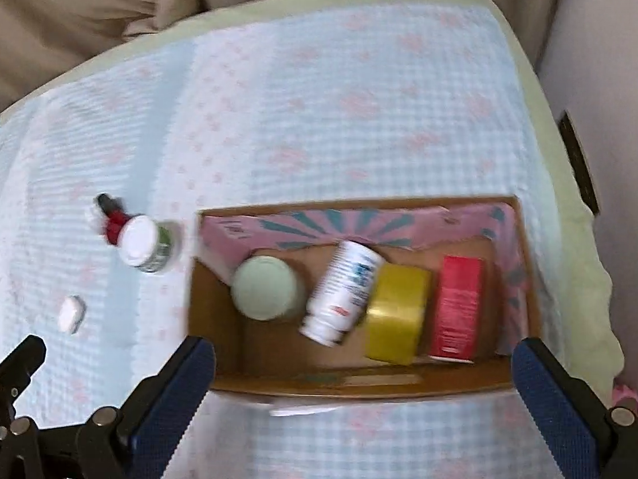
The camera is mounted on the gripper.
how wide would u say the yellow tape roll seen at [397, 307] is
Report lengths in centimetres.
about 4.6 centimetres

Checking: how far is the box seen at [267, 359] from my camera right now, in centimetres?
about 35.8 centimetres

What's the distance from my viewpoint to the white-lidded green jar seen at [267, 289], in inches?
about 13.5 inches

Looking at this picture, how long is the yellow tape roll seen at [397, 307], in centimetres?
about 8.4 centimetres

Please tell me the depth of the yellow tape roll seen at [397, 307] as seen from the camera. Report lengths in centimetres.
about 28.0 centimetres

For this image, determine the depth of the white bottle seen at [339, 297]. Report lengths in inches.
about 13.1 inches

